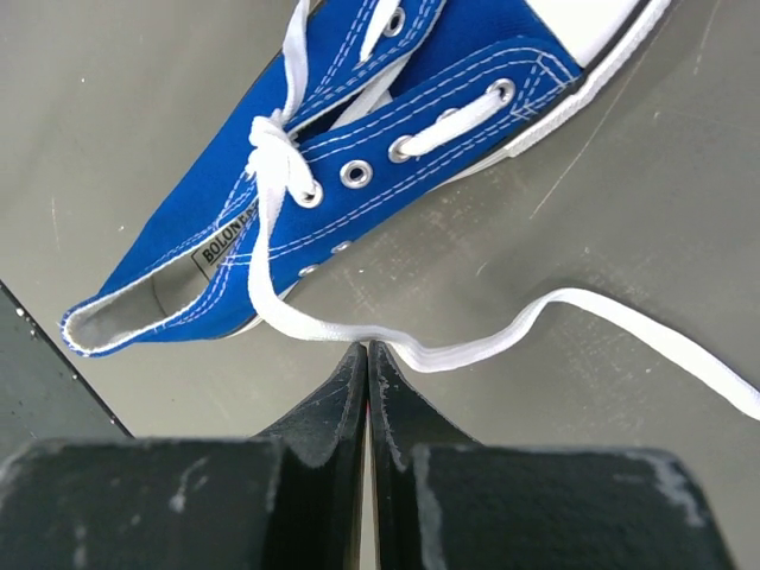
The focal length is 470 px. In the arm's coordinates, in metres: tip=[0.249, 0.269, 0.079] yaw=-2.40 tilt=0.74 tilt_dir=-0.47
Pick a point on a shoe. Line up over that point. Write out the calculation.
Shoe: pixel (470, 103)
Spot straight below the gripper: (415, 307)
Error right in the picture ≈ 0.027 m
Error up in the picture ≈ 0.076 m
Picture right, in the arm's axes = (cos(yaw), sin(yaw)) = (cos(-2.40), sin(-2.40)) = (-0.737, -0.675)
Picture up, in the arm's axes = (-sin(yaw), cos(yaw)) = (0.675, -0.737)
Move = error right · picture right + error up · picture up = 0.027 · (-0.737, -0.675) + 0.076 · (0.675, -0.737) = (0.031, -0.074) m
New position = tip + move = (0.249, 0.269) + (0.031, -0.074) = (0.280, 0.195) m
Length of the move = √(0.031² + (-0.074)²) = 0.080 m
Lined up before the move (within 0.02 m)? 0.080 ≥ 0.02, so no
